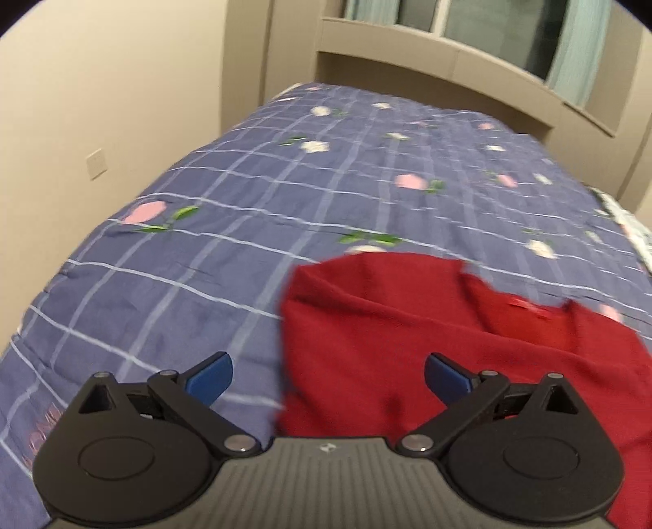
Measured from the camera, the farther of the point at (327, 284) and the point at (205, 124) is the point at (205, 124).
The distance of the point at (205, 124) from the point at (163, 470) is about 1.808 m.
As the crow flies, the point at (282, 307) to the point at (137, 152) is 1.250 m.
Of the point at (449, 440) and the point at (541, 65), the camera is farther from the point at (541, 65).
